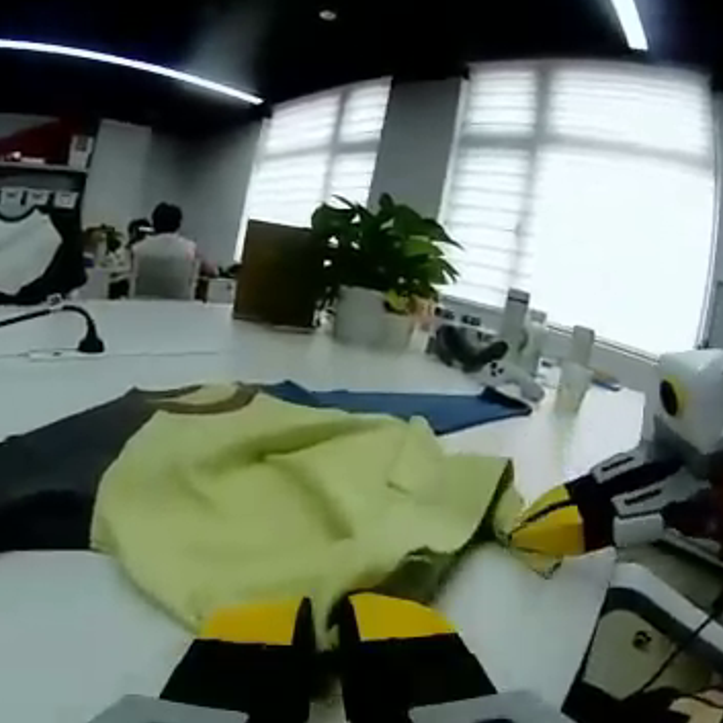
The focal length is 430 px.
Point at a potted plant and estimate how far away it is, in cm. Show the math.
Location: (386, 265)
Endpoints: (322, 276), (450, 265)
Apparent size = √((450 − 322)² + (276 − 265)²) = 128 px
Physical size ≈ 30.8 cm
Depth = focal length × physical size ÷ apparent size = 430 × 30.8 ÷ 128 = 103.5 cm
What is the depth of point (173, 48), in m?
2.662
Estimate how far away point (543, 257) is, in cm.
216.8
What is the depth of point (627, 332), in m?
1.874
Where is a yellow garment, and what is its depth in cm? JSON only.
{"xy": [259, 500], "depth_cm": 24.8}
